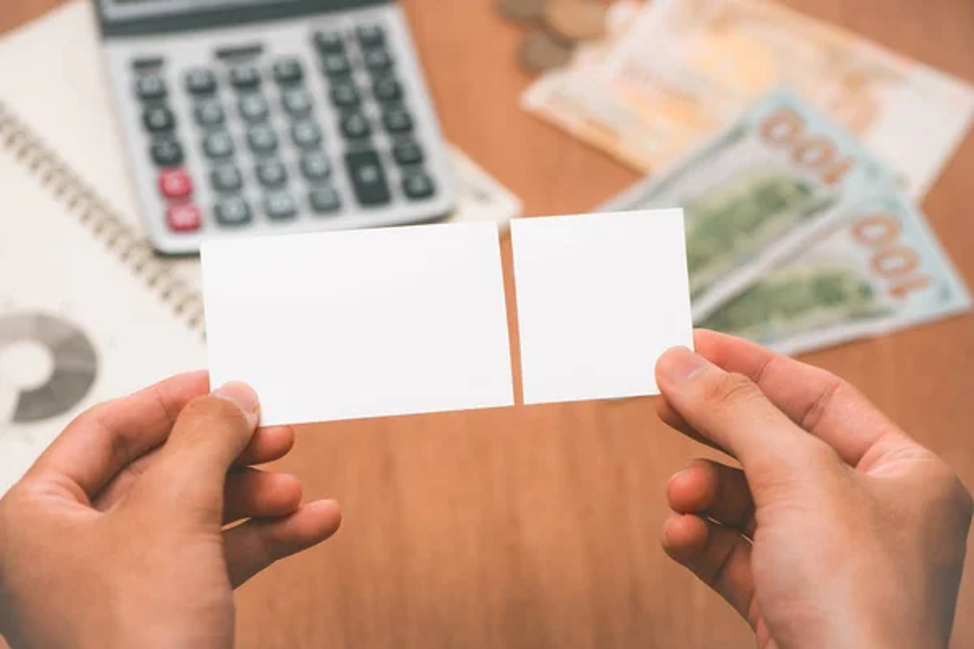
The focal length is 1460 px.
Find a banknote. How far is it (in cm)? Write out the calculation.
Pixel: (757, 193)
Edges: (689, 239), (854, 138)
Apparent size = sqrt((854 - 689)^2 + (239 - 138)^2) = 193 px
Physical size: about 8.2 cm
Depth = focal length * physical size / apparent size = 1460 * 8.2 / 193 = 62.0 cm
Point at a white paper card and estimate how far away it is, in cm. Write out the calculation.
Pixel: (359, 320)
Edges: (206, 320), (505, 323)
Apparent size = sqrt((505 - 206)^2 + (323 - 320)^2) = 299 px
Physical size: about 9.6 cm
Depth = focal length * physical size / apparent size = 1460 * 9.6 / 299 = 46.9 cm
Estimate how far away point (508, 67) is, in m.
0.649
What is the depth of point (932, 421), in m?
0.560
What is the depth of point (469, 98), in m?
0.636
